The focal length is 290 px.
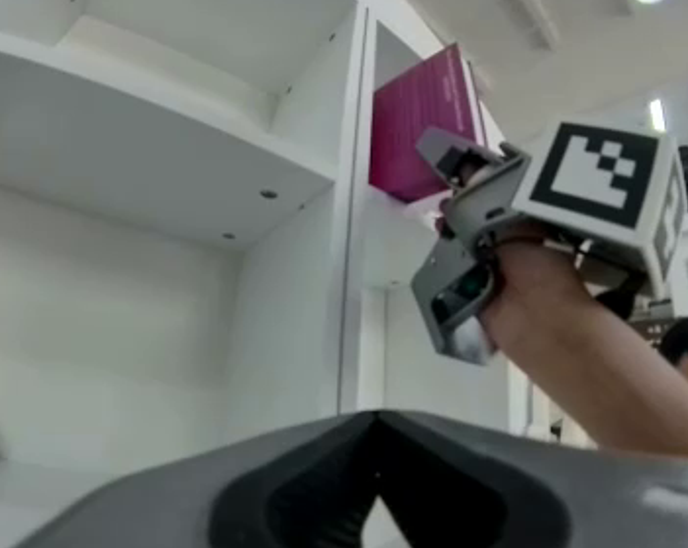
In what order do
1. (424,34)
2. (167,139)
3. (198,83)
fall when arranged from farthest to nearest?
(424,34), (198,83), (167,139)

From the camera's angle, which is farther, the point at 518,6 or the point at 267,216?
the point at 518,6

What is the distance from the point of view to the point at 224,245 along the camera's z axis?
0.40 m

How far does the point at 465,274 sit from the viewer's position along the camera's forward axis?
0.17 metres

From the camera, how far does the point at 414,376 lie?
479 mm

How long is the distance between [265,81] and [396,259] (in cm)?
40.4

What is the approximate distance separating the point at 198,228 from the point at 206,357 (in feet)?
0.56

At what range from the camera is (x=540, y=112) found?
3.69 metres

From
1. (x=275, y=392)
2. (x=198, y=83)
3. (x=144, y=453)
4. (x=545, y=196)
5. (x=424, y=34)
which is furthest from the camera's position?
(x=424, y=34)

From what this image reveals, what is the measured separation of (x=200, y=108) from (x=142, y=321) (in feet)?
0.90

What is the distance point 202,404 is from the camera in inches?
13.97

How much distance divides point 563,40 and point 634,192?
227.47 inches

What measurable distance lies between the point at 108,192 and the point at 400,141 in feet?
1.01

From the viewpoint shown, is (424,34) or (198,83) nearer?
(198,83)

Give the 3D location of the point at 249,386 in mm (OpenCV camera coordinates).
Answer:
(-104, 124, 308)

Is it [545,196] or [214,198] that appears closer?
[545,196]

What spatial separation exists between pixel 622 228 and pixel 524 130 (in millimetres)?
5170

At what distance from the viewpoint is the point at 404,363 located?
501 mm

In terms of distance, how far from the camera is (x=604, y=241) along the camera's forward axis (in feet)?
0.34

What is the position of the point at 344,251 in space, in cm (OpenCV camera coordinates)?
(0.0, -1.8, 23.1)

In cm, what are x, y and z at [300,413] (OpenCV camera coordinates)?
(-3.4, 10.7, 21.5)

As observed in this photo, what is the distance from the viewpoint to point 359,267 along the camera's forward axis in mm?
235

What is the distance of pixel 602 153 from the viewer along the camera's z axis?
4.08 inches
